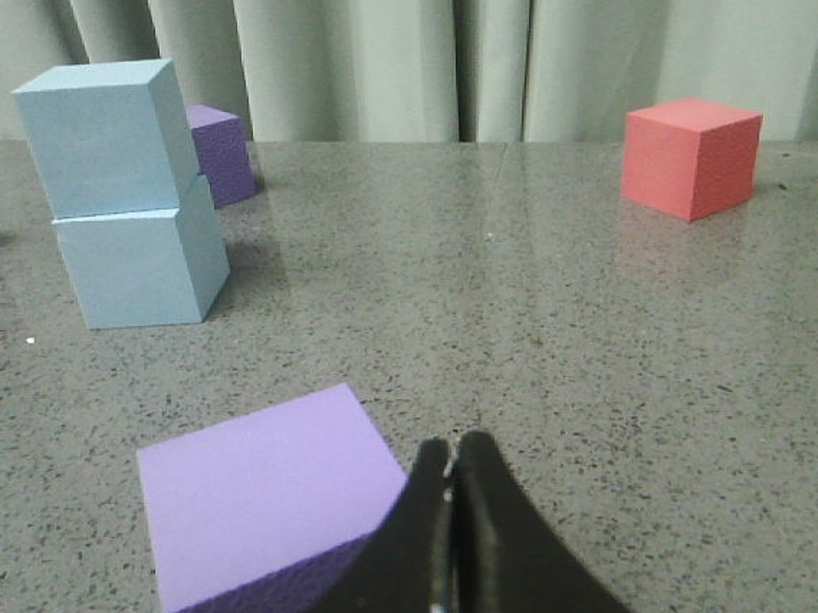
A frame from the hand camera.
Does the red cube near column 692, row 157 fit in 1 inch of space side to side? no
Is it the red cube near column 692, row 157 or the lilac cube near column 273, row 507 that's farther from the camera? the red cube
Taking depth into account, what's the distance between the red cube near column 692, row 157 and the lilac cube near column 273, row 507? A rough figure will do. 36 centimeters
